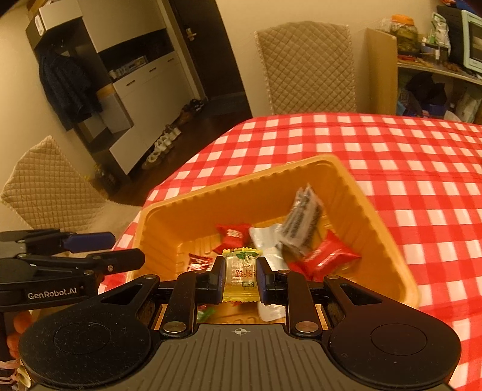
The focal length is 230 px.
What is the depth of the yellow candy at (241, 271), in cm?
14.6
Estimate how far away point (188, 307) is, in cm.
6.8
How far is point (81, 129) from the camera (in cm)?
170.7
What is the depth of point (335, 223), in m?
0.27
